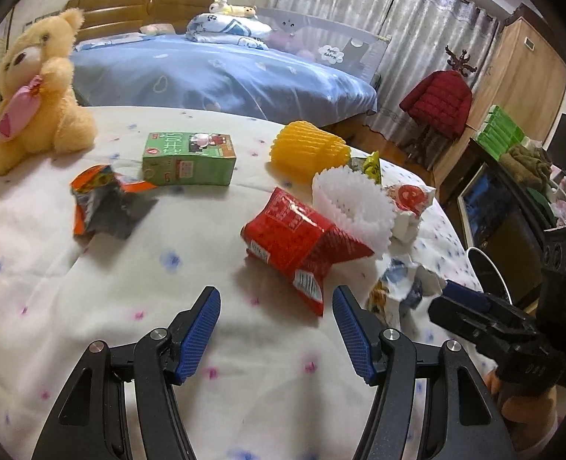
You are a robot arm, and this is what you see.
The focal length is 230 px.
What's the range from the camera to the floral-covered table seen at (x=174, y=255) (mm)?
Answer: It's about 148 mm away.
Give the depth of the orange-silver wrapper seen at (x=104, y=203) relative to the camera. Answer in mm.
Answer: The depth is 135 mm.
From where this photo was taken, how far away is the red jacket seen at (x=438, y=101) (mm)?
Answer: The camera is 1532 mm from the red jacket seen at (x=438, y=101).
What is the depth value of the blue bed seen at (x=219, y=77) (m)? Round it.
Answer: Maybe 0.40 m.
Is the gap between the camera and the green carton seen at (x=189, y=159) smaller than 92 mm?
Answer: no
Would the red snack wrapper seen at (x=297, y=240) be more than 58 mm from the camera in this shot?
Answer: yes
